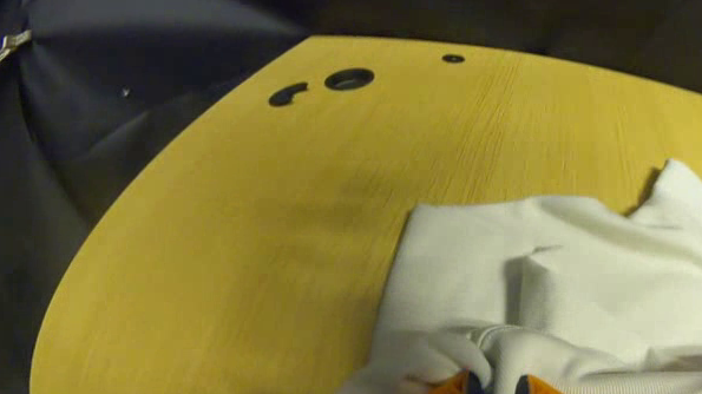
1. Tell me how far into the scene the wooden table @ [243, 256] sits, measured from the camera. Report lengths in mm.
240mm
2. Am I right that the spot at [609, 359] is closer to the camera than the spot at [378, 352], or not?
yes
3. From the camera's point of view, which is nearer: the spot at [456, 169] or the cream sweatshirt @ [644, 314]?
the cream sweatshirt @ [644, 314]
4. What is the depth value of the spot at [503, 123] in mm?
296mm
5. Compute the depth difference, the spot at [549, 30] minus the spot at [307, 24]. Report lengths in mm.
-131mm
